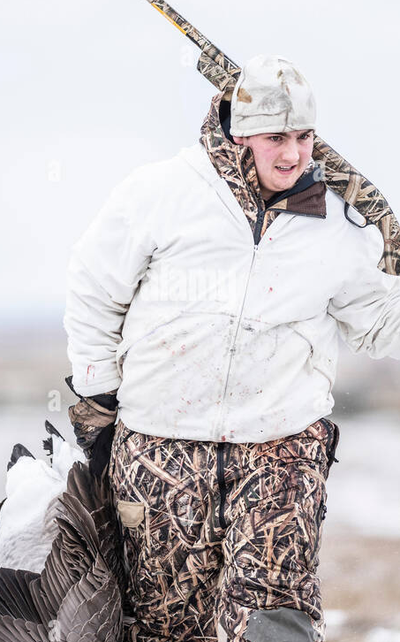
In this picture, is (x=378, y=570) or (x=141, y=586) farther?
(x=378, y=570)

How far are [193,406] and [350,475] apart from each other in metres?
20.1

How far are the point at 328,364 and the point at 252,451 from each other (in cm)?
44

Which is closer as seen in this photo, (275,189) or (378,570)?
(275,189)

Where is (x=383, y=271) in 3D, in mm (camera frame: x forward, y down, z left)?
(4633, -178, -666)

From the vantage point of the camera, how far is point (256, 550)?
14.3ft

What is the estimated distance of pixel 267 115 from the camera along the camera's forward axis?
14.1 ft

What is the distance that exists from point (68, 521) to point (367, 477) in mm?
19747

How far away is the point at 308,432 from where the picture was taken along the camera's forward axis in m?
4.54

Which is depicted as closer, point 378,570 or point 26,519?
point 26,519

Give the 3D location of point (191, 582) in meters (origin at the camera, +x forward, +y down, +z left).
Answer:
(4.55, 0.93, 0.03)

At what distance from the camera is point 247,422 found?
4414 mm

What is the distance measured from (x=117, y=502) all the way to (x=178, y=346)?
624mm

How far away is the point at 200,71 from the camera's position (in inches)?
191

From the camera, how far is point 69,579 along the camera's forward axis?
440cm

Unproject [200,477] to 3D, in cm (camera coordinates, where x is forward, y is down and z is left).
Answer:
(447, 55, 0)

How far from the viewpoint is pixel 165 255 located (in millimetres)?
4461

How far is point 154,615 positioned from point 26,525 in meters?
0.62

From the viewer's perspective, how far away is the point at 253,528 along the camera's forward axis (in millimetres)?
4365

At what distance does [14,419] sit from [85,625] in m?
29.5

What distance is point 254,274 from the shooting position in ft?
14.4
